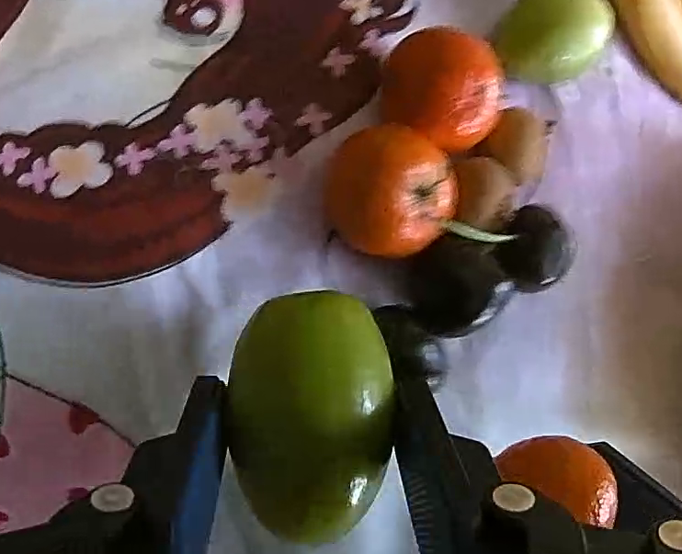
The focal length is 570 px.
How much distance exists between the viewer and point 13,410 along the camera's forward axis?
122 millimetres

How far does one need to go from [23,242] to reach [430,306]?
11.4 cm

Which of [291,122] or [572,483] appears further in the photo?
[291,122]

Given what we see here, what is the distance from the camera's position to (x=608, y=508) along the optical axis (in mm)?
117

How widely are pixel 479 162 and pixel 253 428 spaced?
0.106 m

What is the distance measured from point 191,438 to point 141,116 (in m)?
0.097

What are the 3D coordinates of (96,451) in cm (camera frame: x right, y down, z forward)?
(-6.1, 4.5, 12.8)

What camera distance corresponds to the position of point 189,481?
8.6 cm

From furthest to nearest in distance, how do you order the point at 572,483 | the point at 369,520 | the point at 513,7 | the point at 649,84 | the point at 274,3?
the point at 649,84 → the point at 513,7 → the point at 274,3 → the point at 369,520 → the point at 572,483

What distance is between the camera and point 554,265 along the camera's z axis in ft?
0.554

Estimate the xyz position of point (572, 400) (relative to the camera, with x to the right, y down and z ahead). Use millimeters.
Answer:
(79, 43, 179)

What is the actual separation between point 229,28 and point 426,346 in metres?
0.114

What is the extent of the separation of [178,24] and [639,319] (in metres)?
0.196

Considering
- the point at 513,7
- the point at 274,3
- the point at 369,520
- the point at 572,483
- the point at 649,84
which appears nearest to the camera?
the point at 572,483

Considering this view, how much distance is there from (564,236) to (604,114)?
0.079 m

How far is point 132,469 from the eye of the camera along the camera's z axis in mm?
90

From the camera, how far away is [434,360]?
0.497ft

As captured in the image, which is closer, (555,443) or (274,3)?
(555,443)

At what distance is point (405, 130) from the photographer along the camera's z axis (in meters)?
0.151

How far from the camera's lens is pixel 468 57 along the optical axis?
0.503 feet

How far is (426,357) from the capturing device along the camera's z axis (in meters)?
0.149

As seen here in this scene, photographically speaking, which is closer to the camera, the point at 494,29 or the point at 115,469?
the point at 115,469

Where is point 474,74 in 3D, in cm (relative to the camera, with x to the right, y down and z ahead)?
(4.0, -5.8, 15.4)
